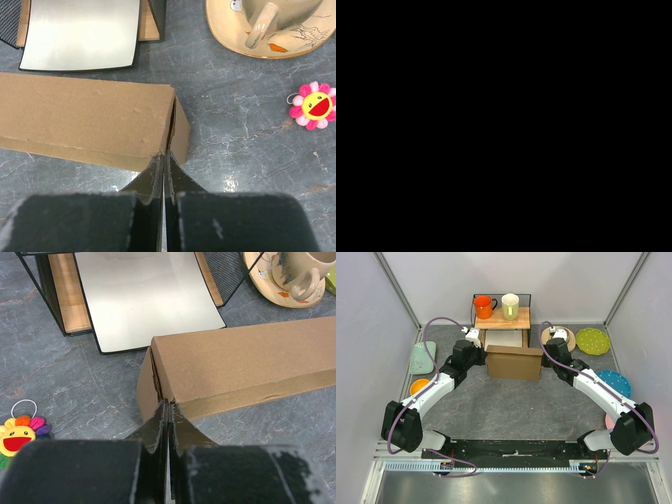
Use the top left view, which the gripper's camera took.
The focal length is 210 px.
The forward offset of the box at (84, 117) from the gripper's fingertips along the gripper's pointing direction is 32 mm.
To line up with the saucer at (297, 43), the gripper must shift right.
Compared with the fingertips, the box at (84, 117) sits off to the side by 64 mm left.
